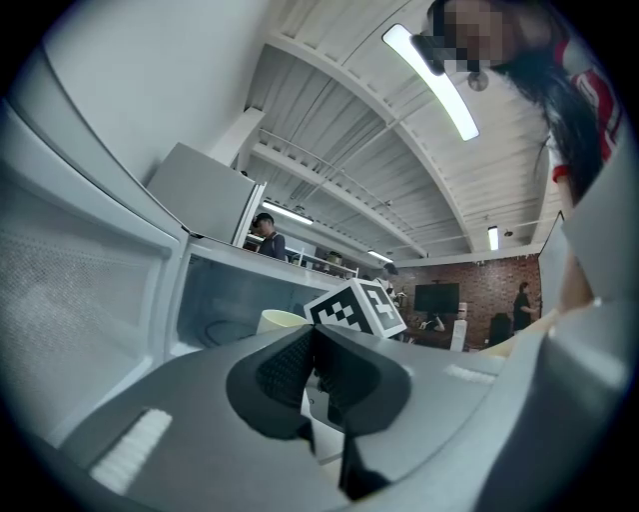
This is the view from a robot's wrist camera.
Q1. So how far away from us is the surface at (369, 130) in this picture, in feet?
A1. approx. 4.8 feet

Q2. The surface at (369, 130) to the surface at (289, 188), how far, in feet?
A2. approx. 6.2 feet

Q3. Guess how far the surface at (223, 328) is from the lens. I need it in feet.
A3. approx. 1.1 feet

